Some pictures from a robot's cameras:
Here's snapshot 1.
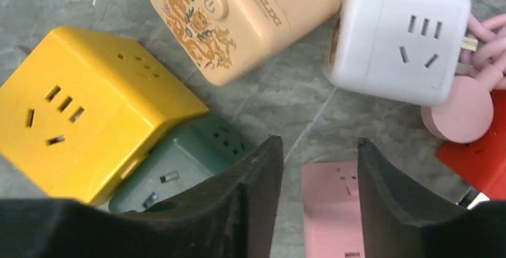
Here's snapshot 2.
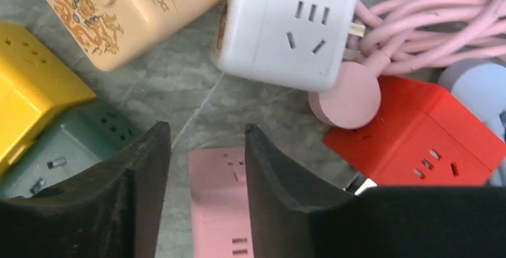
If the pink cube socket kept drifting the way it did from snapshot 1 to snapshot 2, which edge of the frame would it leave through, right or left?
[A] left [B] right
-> A
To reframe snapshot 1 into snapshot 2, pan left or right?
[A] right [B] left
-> A
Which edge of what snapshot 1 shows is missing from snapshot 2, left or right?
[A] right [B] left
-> B
